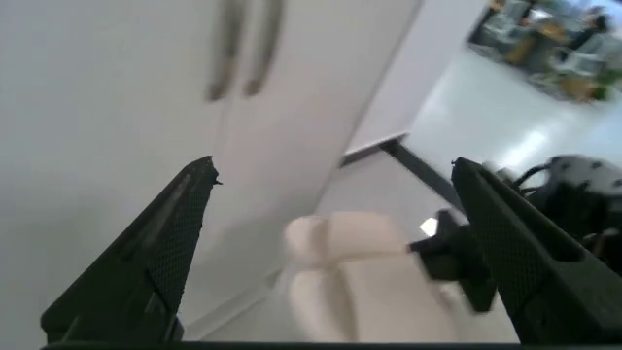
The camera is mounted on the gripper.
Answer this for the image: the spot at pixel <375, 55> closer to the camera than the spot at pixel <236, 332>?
yes
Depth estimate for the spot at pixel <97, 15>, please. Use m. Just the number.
0.214
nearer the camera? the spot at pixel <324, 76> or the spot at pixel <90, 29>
spot at pixel <90, 29>
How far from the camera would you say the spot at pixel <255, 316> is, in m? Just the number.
0.668
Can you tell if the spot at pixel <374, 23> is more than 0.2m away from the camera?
yes
